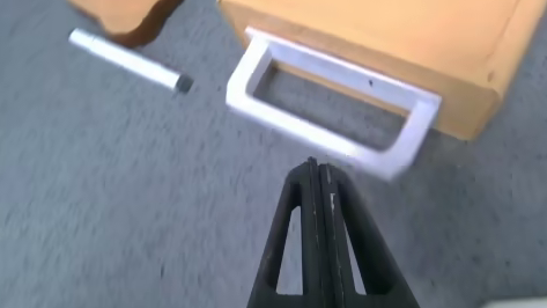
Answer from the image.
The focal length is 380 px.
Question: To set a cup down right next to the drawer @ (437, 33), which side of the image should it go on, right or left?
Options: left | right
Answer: right

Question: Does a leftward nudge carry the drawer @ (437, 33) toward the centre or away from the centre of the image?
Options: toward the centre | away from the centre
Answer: toward the centre

